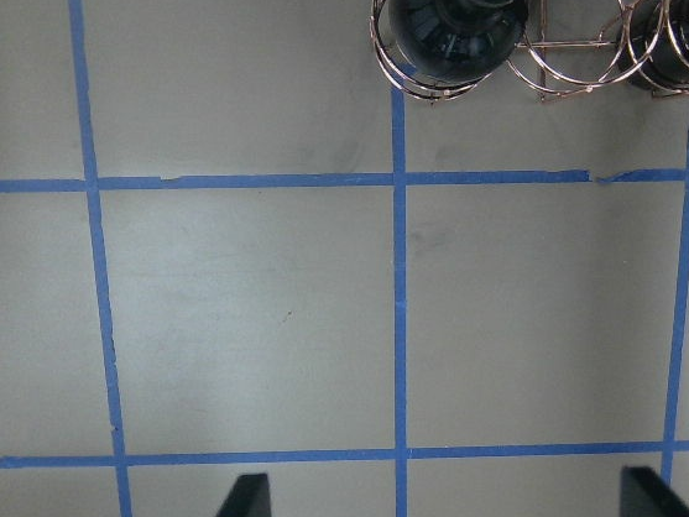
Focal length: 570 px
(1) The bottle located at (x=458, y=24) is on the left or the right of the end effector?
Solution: Right
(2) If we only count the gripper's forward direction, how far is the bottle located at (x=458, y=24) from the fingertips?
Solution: 4.7 in
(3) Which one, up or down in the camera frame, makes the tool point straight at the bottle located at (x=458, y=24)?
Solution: Up
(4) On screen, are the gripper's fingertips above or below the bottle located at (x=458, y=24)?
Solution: Below
